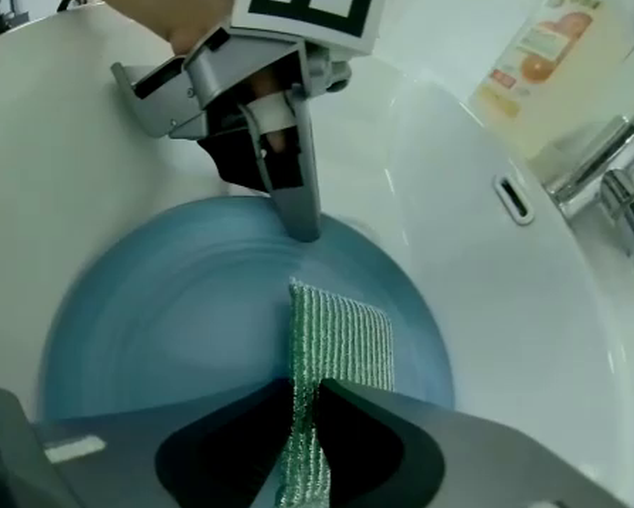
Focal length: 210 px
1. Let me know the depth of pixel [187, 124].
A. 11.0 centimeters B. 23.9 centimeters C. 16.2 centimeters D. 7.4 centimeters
A
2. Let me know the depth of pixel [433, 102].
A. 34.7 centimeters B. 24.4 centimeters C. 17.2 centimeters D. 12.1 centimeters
B
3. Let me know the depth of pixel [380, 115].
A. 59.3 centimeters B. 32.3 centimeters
B
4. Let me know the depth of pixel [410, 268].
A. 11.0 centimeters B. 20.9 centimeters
B
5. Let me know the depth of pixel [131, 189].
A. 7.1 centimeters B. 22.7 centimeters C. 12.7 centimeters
C
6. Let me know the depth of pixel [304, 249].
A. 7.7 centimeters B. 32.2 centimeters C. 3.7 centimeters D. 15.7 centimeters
D
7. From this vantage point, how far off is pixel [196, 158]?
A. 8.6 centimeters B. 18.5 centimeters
B
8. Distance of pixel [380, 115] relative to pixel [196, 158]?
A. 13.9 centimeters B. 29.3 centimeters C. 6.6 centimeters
B
